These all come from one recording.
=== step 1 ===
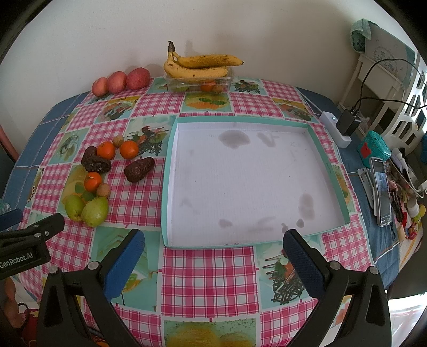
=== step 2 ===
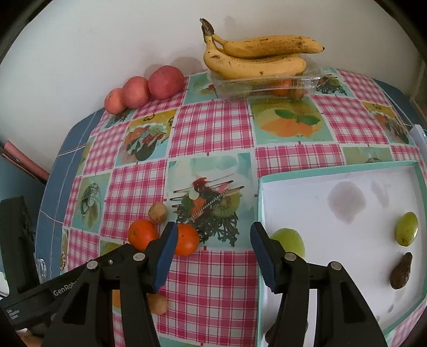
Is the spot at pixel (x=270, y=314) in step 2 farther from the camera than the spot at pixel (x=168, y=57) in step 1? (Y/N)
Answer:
N
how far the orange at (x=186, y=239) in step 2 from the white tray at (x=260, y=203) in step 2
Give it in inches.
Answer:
3.2 inches
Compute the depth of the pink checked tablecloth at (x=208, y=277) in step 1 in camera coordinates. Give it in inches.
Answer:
7.3 inches
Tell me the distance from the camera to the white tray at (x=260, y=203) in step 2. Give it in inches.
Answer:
6.1 inches
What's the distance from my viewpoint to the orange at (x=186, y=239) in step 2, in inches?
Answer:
6.3 inches
